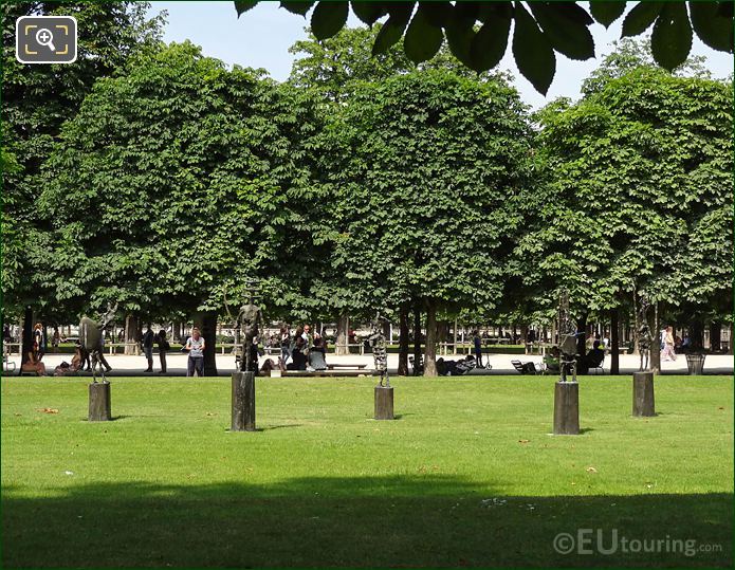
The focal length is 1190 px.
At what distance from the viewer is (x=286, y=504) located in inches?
465

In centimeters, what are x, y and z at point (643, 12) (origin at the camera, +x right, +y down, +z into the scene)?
(146, -144, 629)

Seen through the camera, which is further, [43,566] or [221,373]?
[221,373]

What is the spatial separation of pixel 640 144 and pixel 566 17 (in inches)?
1537

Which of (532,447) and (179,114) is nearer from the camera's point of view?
(532,447)

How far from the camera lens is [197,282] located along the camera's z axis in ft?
133

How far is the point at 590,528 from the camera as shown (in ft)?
32.2

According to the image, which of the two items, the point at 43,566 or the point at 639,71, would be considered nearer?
the point at 43,566

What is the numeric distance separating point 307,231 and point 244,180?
2959 mm

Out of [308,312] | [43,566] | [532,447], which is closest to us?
[43,566]

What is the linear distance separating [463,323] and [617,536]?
68208mm

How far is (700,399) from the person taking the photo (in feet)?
99.0

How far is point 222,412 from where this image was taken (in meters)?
26.0

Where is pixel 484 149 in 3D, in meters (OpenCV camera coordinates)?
(4.22, -4.86, 42.75)

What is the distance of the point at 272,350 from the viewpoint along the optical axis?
61531 millimetres

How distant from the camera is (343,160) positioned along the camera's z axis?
142ft

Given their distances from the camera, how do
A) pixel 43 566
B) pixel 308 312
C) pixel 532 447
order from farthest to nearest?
pixel 308 312 > pixel 532 447 > pixel 43 566

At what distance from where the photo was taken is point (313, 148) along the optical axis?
43000 mm

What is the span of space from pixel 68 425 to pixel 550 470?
9960mm

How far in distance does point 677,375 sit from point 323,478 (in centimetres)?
2650

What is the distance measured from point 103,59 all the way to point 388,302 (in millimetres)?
14111

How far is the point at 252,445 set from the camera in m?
18.5

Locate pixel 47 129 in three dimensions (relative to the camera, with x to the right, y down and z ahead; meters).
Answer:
(-11.91, -5.78, 44.25)
